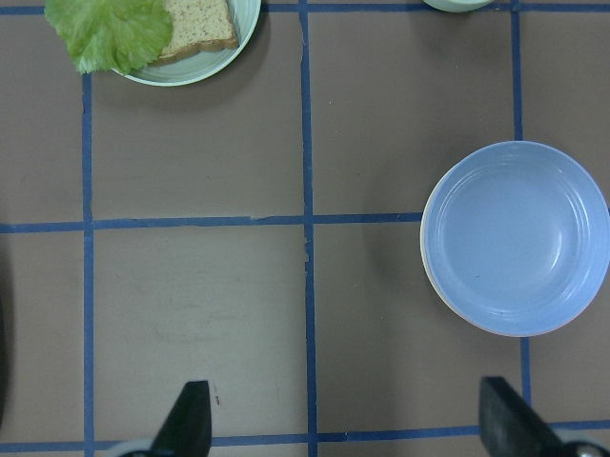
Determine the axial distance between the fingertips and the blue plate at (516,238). approximately 341 mm
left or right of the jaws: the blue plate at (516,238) right
